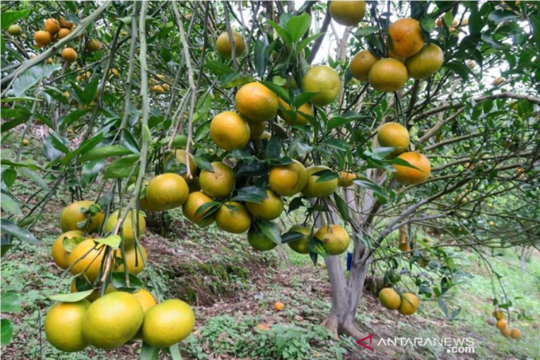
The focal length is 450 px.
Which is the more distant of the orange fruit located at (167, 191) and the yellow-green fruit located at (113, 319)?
The orange fruit.
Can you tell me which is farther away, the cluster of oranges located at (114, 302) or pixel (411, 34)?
Pixel (411, 34).
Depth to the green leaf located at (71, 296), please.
Approx. 54.4 centimetres.
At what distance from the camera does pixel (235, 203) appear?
Approx. 78.6 centimetres.
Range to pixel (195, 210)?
Approx. 75.9 centimetres.
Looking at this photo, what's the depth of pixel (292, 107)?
Approx. 76.6 centimetres.
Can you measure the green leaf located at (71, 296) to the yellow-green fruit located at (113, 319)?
Approx. 6.7 centimetres.
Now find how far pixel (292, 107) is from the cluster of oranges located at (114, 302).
Approx. 42.4 centimetres.
